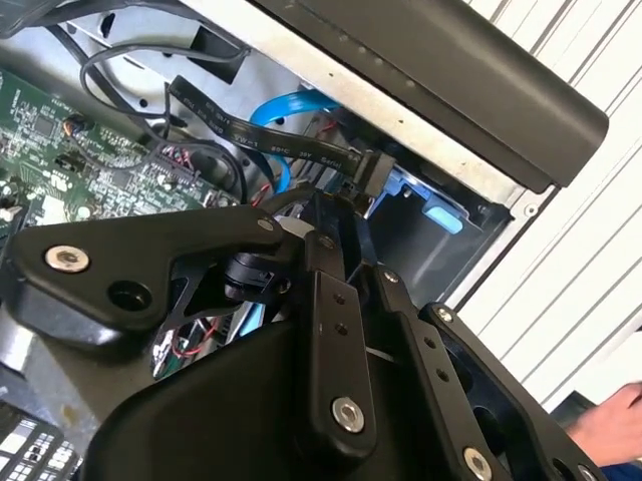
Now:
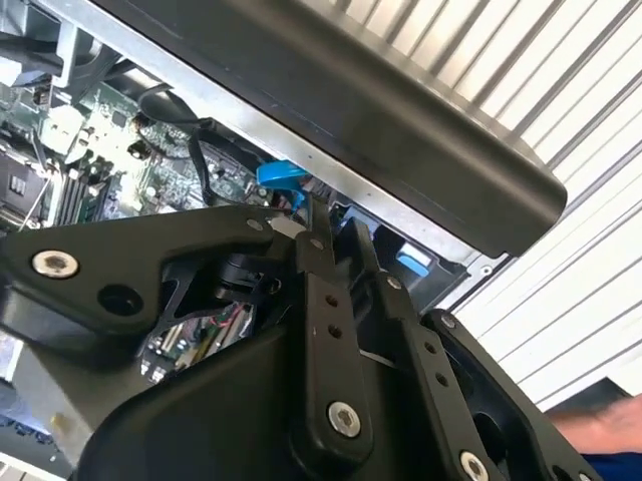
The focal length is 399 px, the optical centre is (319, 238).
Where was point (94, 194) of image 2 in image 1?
[7, 220]
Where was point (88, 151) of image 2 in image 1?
[2, 170]
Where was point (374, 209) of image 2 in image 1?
[407, 142]
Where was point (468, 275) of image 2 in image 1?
[512, 218]
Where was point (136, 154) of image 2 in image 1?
[67, 166]
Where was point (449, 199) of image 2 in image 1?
[492, 121]
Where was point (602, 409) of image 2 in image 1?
[571, 425]
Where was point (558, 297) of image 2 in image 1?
[534, 297]
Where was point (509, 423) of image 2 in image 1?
on the gripper
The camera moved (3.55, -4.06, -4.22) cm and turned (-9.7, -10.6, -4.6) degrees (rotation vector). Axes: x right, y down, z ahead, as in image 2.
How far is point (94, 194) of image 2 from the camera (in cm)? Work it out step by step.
In image 1: (7, 220)
Lens distortion: small
Corrected for the turn = (7, 220) rotated by (9.7, 10.6, 4.6) degrees = (111, 137)
Parallax in y = 137 - 194 = -57 px
Pixels from centre = 137 - 238 = -101 px
Depth = (focal length * move down - pixels from centre * move ahead) / parallax = (399 * (-4.06) - (-101) * (-4.22)) / (-57) = (-1619.94 - 426.22) / (-57) = -2046.16 / (-57) = 35.9 cm
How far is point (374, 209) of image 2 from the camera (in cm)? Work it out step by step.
In image 1: (407, 142)
Lens distortion: small
Corrected for the turn = (407, 142) rotated by (9.7, 10.6, 4.6) degrees = (508, 69)
Parallax in y = 69 - 209 = -140 px
Pixels from centre = 69 - 238 = -169 px
Depth = (focal length * move down - pixels from centre * move ahead) / parallax = (399 * (-4.06) - (-169) * (-4.22)) / (-140) = (-1619.94 - 713.18) / (-140) = -2333.12 / (-140) = 16.7 cm
